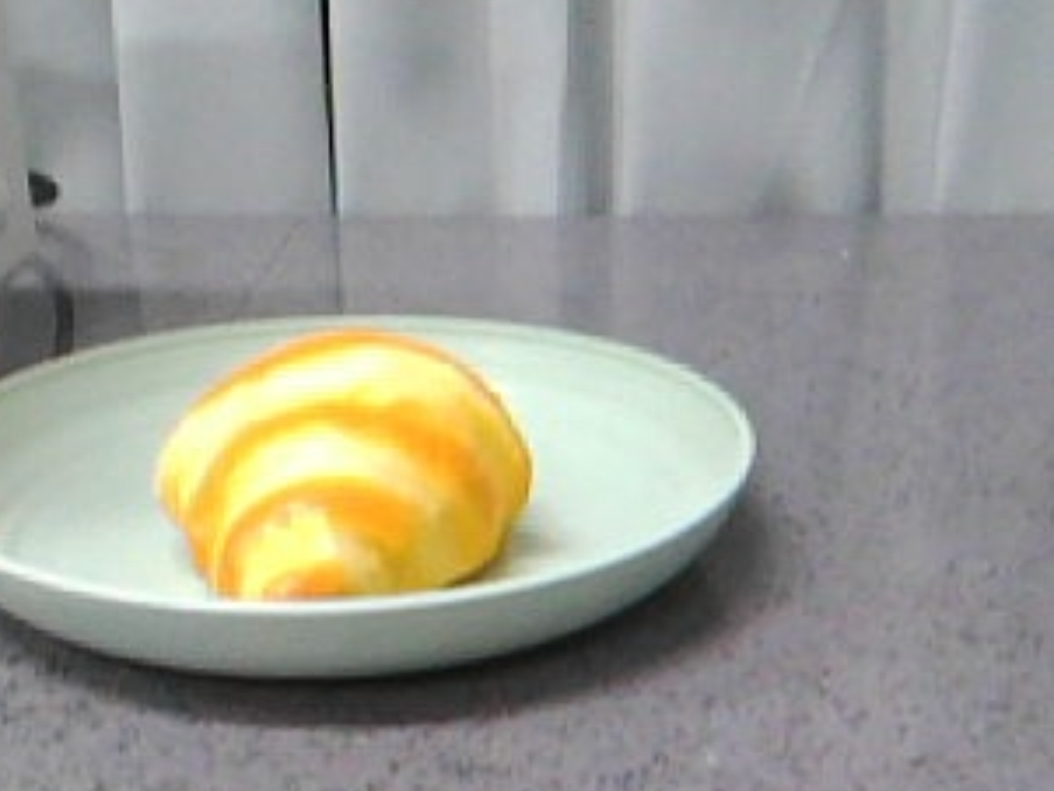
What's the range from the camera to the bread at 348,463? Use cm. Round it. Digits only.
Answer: 35
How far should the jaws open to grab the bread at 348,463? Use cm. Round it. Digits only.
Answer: 8
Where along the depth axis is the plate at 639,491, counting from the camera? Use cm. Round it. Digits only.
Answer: 43
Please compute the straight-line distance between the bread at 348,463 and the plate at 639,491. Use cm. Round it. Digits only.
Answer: 10
